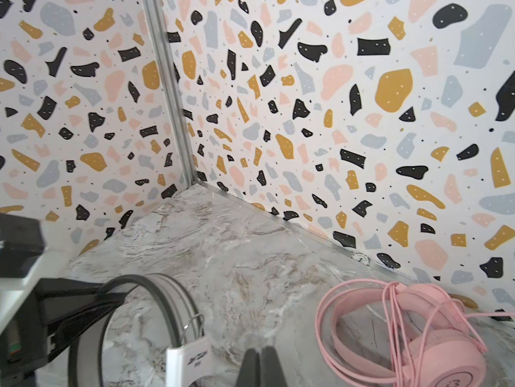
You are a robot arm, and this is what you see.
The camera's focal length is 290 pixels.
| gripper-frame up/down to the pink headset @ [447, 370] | Down 25.0 centimeters. |
